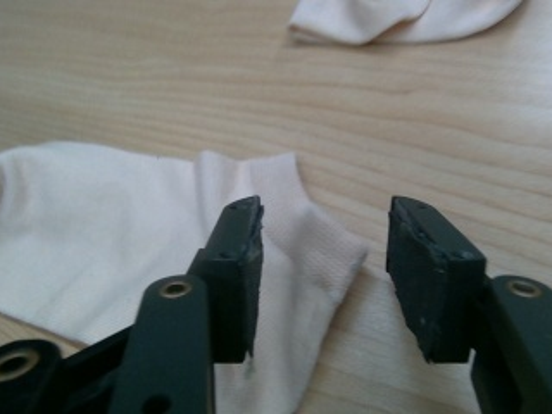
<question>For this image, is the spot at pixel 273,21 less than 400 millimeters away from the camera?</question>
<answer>yes</answer>
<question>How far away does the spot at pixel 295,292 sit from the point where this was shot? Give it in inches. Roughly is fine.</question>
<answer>Its depth is about 5 inches.</answer>
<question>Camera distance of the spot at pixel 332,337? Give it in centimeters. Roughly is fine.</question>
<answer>Roughly 11 centimeters.</answer>
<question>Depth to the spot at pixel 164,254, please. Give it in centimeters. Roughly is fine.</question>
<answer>It's roughly 14 centimeters from the lens.</answer>
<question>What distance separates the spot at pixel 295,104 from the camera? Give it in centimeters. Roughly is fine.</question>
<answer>17 centimeters or so.</answer>
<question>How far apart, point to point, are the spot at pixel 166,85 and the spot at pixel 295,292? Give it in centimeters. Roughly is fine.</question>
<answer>Just about 14 centimeters.</answer>
